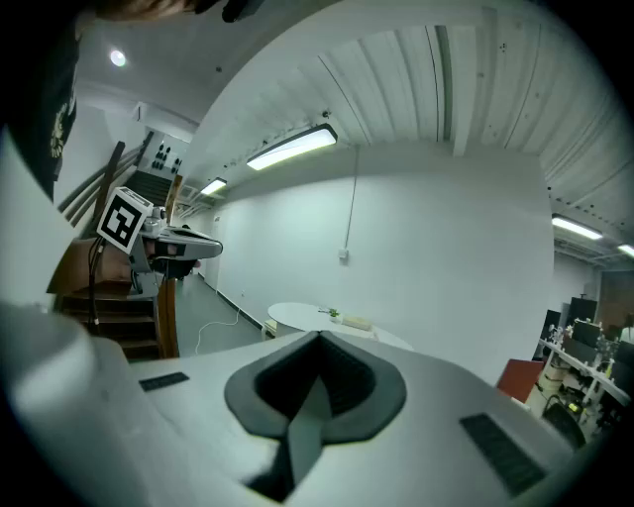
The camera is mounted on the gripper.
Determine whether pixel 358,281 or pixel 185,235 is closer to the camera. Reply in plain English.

Should be pixel 185,235.

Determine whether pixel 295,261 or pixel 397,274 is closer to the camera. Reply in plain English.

Should be pixel 397,274.

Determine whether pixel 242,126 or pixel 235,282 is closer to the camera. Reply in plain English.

Should be pixel 242,126.

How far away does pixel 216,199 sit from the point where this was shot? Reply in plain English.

Roughly 3.76 m from the viewpoint.

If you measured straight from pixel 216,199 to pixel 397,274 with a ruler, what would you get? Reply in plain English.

Around 4.84 m, point to point.

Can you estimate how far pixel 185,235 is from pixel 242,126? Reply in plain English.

approx 1.89 m

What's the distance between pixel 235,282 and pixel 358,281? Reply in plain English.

Somewhere around 2.25 m.

